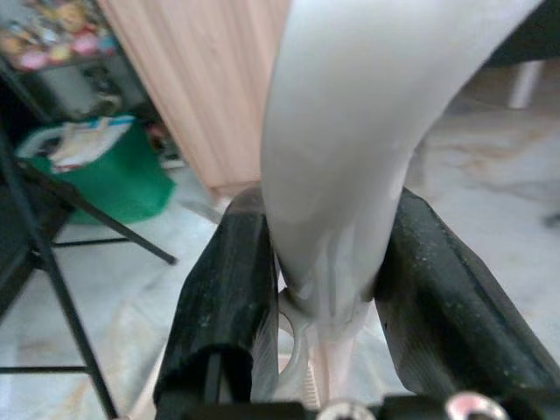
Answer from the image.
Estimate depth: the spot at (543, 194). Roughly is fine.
35 inches
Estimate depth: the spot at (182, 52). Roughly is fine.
30 inches
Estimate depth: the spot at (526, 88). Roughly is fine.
41 inches
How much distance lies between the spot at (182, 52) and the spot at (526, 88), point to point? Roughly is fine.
39 inches
